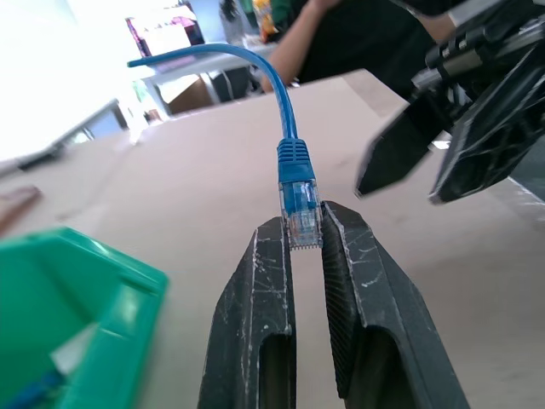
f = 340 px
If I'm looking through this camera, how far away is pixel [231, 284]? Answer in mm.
70 mm
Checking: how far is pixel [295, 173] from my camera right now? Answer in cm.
10.4 cm
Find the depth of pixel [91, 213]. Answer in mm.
355 mm
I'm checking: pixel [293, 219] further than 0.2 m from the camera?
No
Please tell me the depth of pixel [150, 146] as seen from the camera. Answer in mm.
489 mm
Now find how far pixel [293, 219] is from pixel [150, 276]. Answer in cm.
12.1 cm
